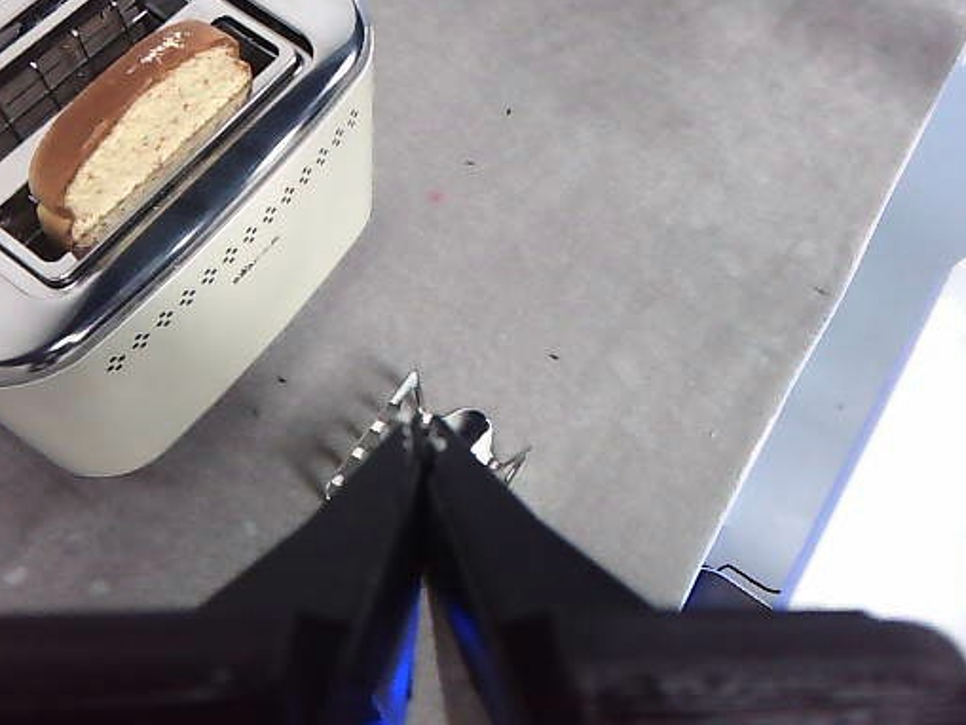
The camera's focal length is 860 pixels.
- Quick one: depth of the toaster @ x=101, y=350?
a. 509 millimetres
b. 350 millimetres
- b. 350 millimetres
